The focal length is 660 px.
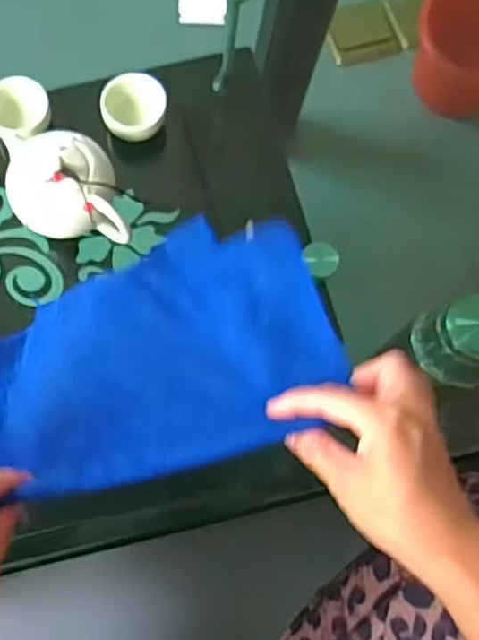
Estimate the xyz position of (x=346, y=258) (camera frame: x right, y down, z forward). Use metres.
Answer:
(0.187, -0.105, 1.235)

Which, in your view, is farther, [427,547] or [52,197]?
[52,197]

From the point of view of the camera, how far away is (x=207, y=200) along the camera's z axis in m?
0.863

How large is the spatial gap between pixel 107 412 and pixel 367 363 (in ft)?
0.575

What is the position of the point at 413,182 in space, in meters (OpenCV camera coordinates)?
(0.287, -0.228, 1.187)

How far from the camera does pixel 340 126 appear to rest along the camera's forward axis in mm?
1187

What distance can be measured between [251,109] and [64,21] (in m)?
0.246

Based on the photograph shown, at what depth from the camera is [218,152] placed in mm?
848

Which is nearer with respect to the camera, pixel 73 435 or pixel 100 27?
pixel 73 435

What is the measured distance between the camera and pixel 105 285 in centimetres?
50.0

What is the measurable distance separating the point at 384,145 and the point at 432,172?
0.092 metres

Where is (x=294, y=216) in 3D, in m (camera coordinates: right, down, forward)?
(0.061, -0.121, 0.819)

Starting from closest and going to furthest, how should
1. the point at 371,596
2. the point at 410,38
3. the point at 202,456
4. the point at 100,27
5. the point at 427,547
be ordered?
1. the point at 427,547
2. the point at 202,456
3. the point at 371,596
4. the point at 100,27
5. the point at 410,38

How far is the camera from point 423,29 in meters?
1.087

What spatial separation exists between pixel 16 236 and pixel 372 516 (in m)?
0.543

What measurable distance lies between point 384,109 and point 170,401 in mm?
873

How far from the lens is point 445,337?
2.010ft

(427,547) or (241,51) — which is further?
(241,51)

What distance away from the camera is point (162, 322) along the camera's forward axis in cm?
48.4

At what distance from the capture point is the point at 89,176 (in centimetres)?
54.3

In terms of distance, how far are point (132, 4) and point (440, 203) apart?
24.77 inches

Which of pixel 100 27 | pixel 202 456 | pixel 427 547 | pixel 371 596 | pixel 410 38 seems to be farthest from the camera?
pixel 410 38

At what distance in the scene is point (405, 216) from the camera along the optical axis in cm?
120.0
